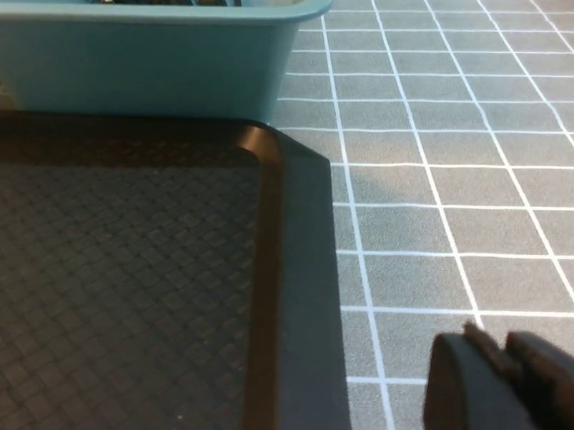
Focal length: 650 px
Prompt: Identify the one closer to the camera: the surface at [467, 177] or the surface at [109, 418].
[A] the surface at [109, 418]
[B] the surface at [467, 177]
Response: [A] the surface at [109, 418]

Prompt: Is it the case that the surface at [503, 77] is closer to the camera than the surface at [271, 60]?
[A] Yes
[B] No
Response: [B] No

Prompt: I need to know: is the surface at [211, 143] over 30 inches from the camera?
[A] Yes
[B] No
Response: [B] No

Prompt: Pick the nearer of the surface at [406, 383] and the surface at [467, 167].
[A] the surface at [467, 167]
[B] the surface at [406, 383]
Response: [B] the surface at [406, 383]

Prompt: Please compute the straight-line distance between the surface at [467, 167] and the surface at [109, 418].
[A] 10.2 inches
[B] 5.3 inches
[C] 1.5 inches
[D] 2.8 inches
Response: [A] 10.2 inches

